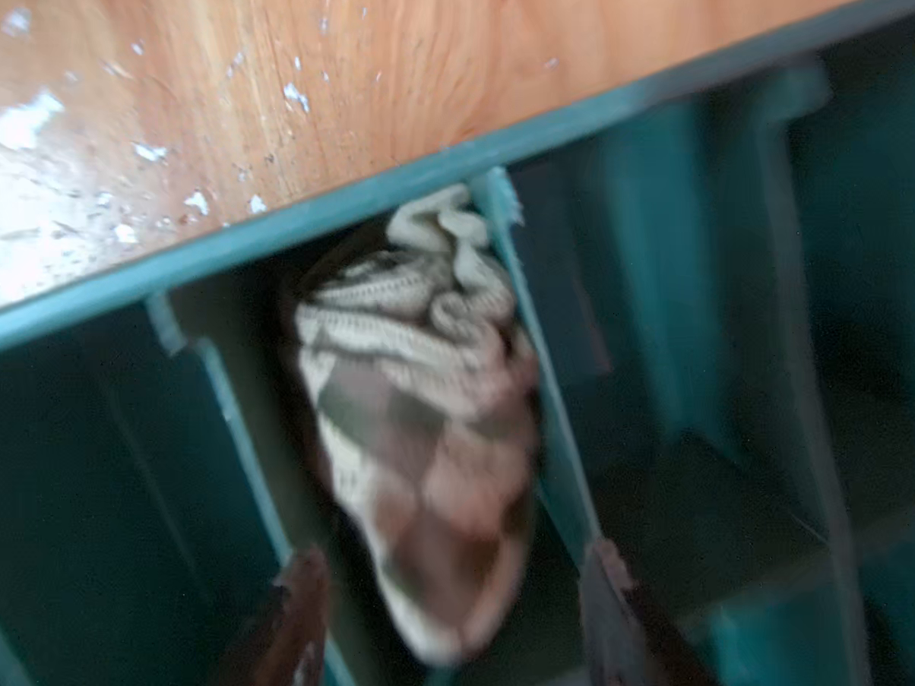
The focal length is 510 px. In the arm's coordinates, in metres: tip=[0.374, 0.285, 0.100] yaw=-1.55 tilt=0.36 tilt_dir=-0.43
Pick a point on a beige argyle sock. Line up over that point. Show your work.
Beige argyle sock: at (423, 406)
Where the gripper would land: (438, 507)
Gap right in the image ≈ -0.004 m
Gap up in the image ≈ 0.023 m
Image right, in the arm's axes = (cos(yaw), sin(yaw)) = (cos(-1.55), sin(-1.55)) = (0.021, -1.000)
Image up, in the arm's axes = (-sin(yaw), cos(yaw)) = (1.000, 0.021)
Move = gap right × image right + gap up × image up = -0.004 × (0.021, -1.000) + 0.023 × (1.000, 0.021) = (0.023, 0.004) m
New position = tip + move = (0.374, 0.285) + (0.023, 0.004) = (0.397, 0.289) m
Distance to move = √(0.023² + 0.004²) = 0.023 m
Already lined up (within 0.02 m)? 0.023 ≥ 0.02, so no
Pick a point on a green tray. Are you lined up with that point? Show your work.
Green tray: at (298, 216)
Where the gripper would land: (438, 507)
Gap right in the image ≈ -0.025 m
Gap up in the image ≈ 0.061 m
Image right, in the arm's axes = (cos(yaw), sin(yaw)) = (cos(-1.55), sin(-1.55)) = (0.021, -1.000)
Image up, in the arm's axes = (-sin(yaw), cos(yaw)) = (1.000, 0.021)
Move = gap right × image right + gap up × image up = -0.025 × (0.021, -1.000) + 0.061 × (1.000, 0.021) = (0.060, 0.026) m
New position = tip + move = (0.374, 0.285) + (0.060, 0.026) = (0.434, 0.311) m
Distance to move = √(0.060² + 0.026²) = 0.065 m
Lined up (within 0.02 m)? 0.065 ≥ 0.02, so no
